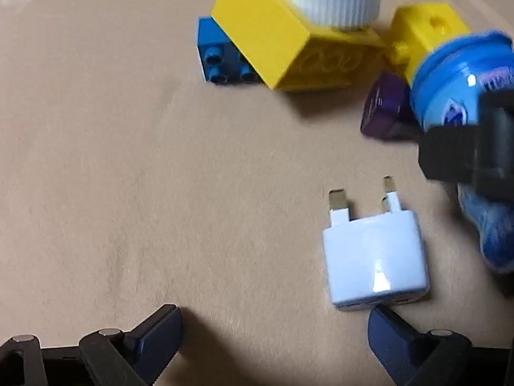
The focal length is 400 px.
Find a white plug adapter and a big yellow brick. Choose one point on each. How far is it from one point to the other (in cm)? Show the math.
White plug adapter: at (375, 259), depth ≈ 14.0 cm
Big yellow brick: at (286, 38), depth ≈ 14.8 cm
Offset across the image ≈ 9.3 cm
Depth offset = 14.8 − 14.0 = 0.8 cm
Distance = √(offset across the image² + depth offset²) = √(9.3² + 0.8²) = 9.3 cm
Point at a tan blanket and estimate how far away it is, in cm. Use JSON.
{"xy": [62, 138], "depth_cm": 18.1}
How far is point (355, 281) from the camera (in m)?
0.140
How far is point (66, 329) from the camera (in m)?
0.148
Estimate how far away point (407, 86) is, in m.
0.166
